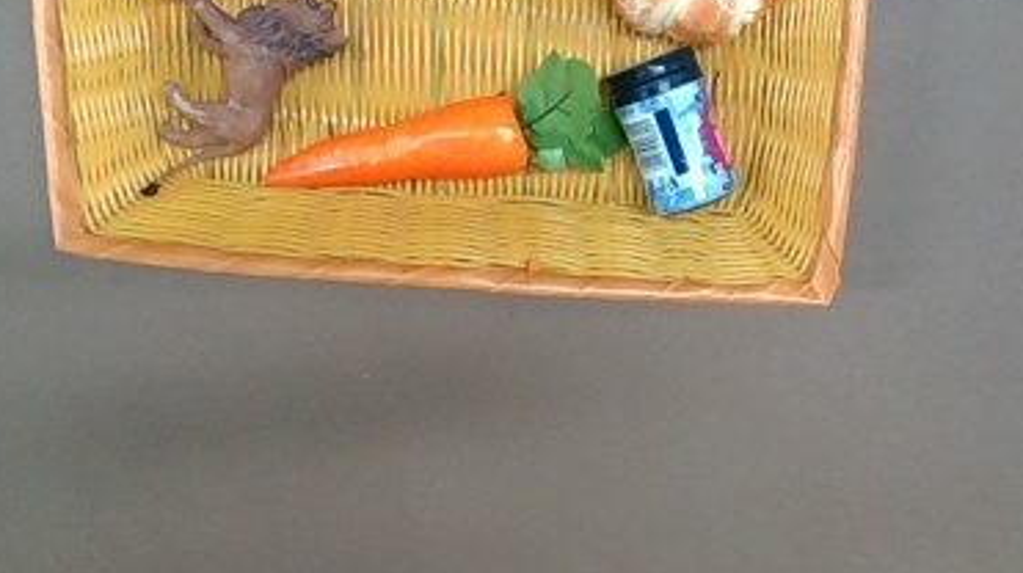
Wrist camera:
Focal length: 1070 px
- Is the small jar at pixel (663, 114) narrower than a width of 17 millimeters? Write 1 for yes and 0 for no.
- 0
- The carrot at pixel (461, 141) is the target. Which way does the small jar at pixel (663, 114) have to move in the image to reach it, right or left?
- left
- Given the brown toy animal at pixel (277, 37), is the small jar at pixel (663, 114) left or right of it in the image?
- right
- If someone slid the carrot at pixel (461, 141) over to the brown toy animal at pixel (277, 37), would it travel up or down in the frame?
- up
